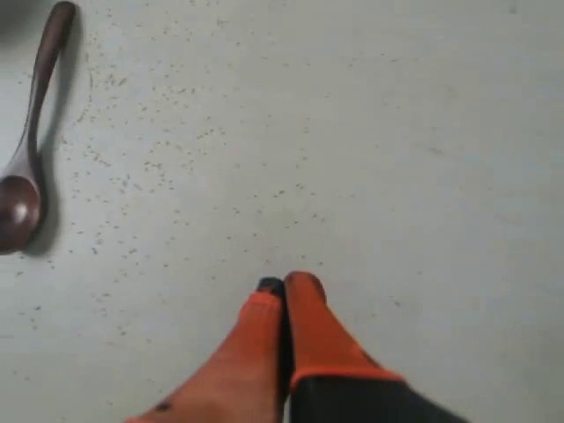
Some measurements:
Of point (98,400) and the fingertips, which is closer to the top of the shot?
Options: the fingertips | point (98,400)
the fingertips

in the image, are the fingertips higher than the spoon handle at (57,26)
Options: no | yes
no

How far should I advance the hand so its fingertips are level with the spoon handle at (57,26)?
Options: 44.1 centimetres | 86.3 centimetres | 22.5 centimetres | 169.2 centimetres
22.5 centimetres

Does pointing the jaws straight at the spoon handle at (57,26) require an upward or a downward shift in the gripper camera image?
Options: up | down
up

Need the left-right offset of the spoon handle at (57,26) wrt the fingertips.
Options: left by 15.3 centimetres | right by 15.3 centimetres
left by 15.3 centimetres

